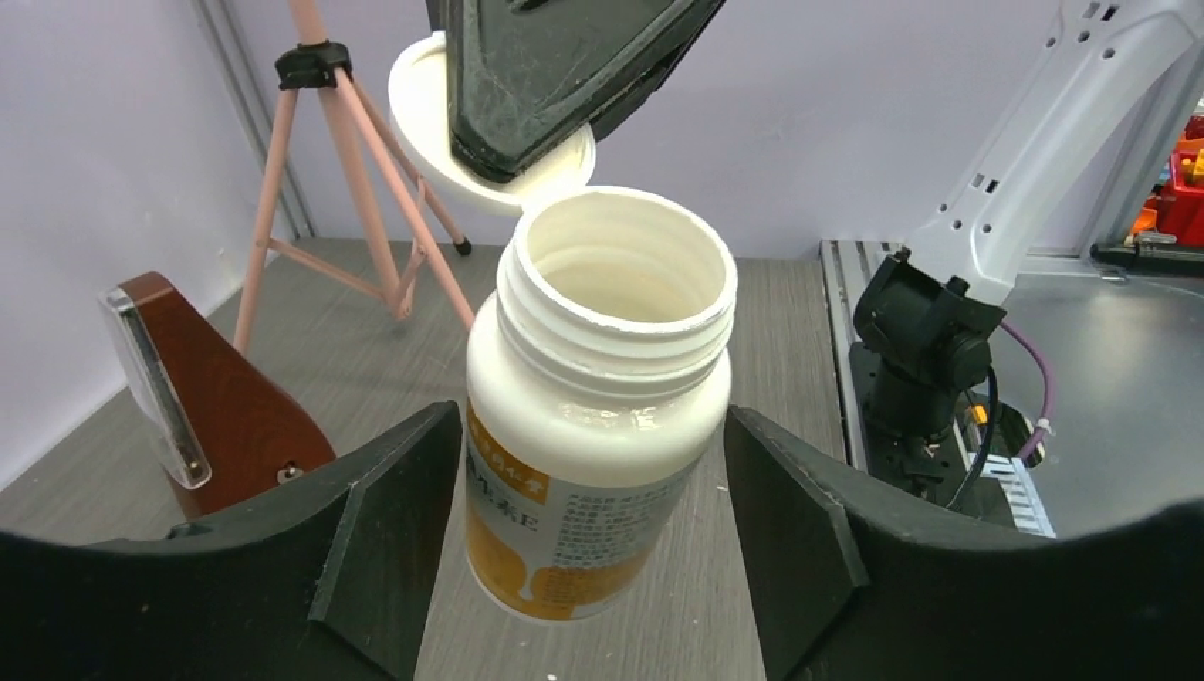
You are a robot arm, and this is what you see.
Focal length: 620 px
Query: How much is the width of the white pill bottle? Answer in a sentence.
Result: The width across the white pill bottle works out to 0.044 m.
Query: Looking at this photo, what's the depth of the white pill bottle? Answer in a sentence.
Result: The white pill bottle lies at roughly 0.096 m from the camera.
